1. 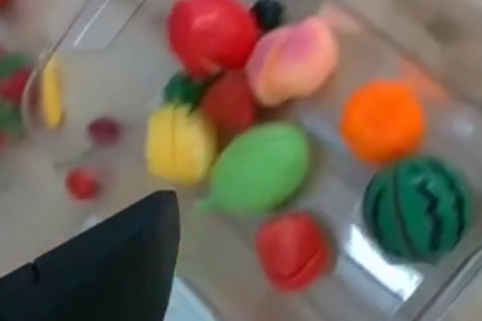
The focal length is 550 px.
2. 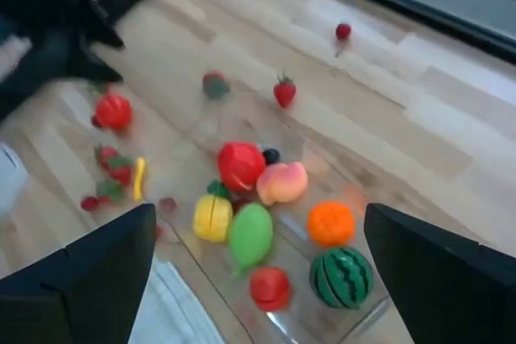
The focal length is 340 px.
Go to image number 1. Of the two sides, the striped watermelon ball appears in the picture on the right.
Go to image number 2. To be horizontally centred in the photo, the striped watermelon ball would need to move left.
